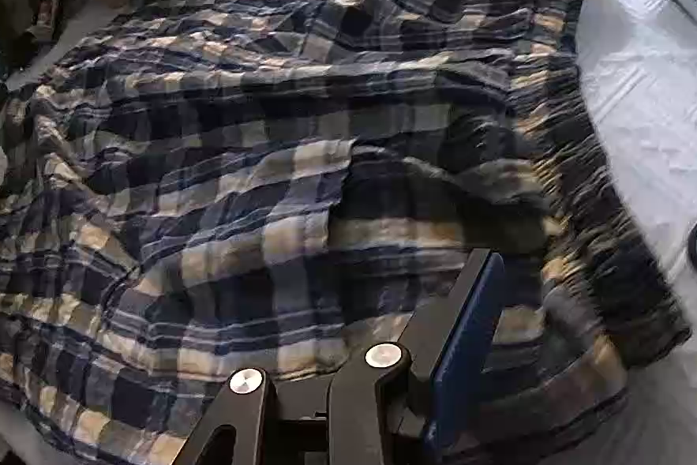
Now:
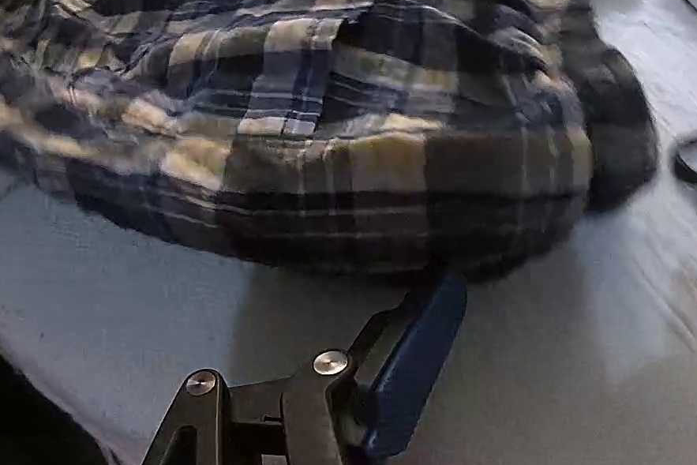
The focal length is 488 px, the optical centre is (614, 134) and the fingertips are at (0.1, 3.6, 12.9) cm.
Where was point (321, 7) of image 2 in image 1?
[301, 173]
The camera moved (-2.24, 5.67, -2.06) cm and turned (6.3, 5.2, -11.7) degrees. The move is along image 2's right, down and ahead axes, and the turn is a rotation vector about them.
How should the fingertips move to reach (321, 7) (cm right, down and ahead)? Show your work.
In image 1: (301, 173)
Lens distortion: too large to triangulate
Depth by eye ≈ 15.0 cm
Right of the camera ≈ -10.7 cm
Down from the camera ≈ -4.6 cm
Offset = (right, down, depth) - fingertips = (-10.7, -4.6, 15.0) - (0.1, 3.6, 12.9) = (-10.8, -8.2, 2.1) cm
Between the fingers? no
